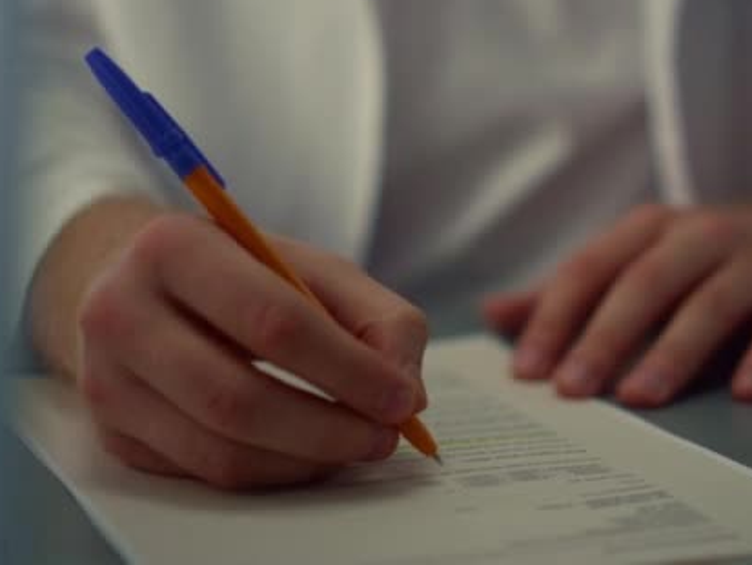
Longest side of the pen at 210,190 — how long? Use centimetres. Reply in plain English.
Approximately 14.1 centimeters.

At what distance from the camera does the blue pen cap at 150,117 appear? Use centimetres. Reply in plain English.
45.6 centimeters.

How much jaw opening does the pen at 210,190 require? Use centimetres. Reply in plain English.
I'd say 0.7 centimeters.

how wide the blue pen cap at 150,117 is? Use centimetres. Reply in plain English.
roughly 0.9 centimeters

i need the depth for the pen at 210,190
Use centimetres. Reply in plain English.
45.7 centimeters or so.

